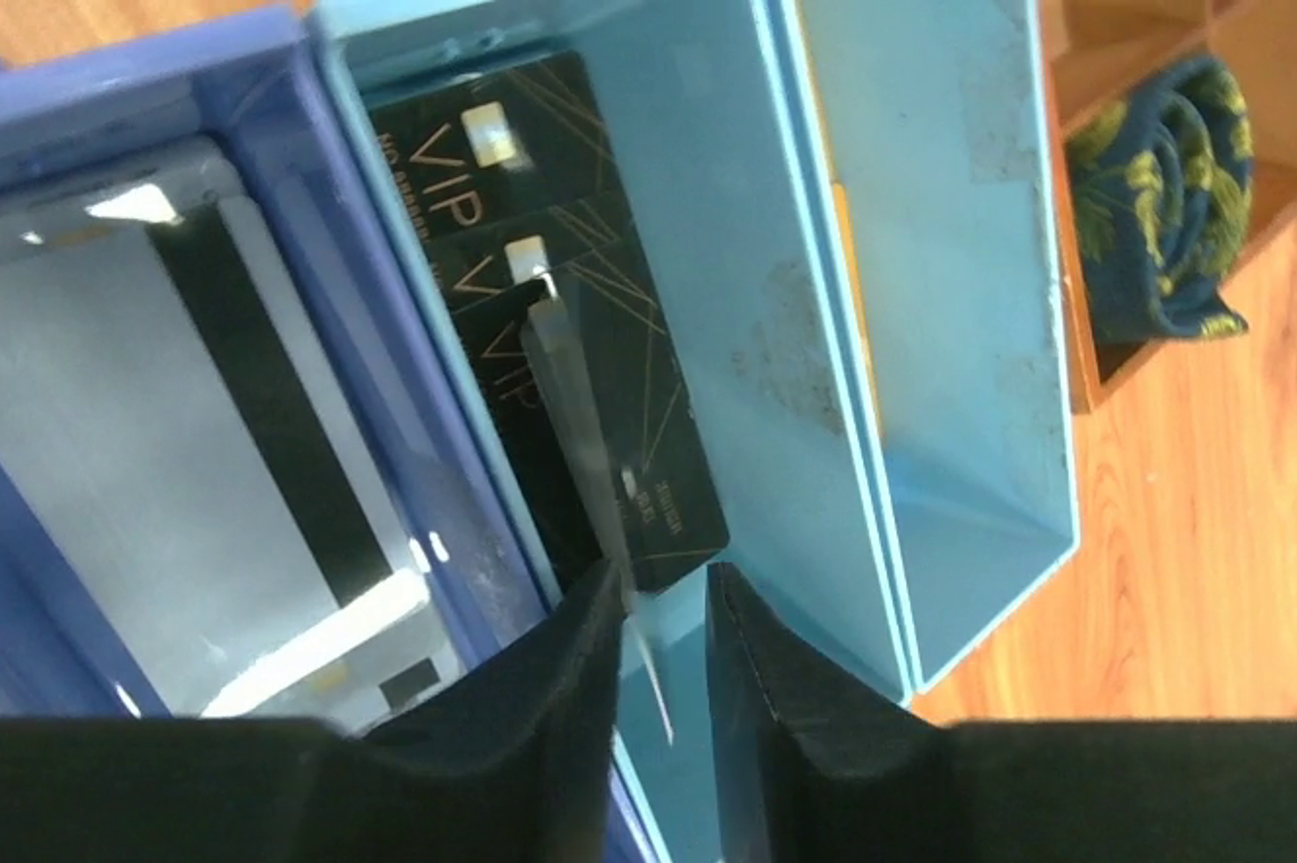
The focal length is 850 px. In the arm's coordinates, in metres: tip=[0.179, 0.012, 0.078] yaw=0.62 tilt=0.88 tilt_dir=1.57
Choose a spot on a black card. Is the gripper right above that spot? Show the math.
Black card: pixel (493, 145)
Going straight down, the gripper lands at: (529, 521)
Offset right in the picture ≈ -0.007 m
Offset up in the picture ≈ 0.080 m
Picture right, in the arm's axes = (cos(yaw), sin(yaw)) = (cos(0.62), sin(0.62)) = (0.814, 0.581)
Picture up, in the arm's axes = (-sin(yaw), cos(yaw)) = (-0.581, 0.814)
Move = offset right × picture right + offset up × picture up = -0.007 × (0.814, 0.581) + 0.080 × (-0.581, 0.814) = (-0.052, 0.061) m
New position = tip + move = (0.179, 0.012) + (-0.052, 0.061) = (0.127, 0.073) m
Length of the move = √((-0.052)² + 0.061²) = 0.080 m
Lined up (within 0.02 m)? 0.080 ≥ 0.02, so no
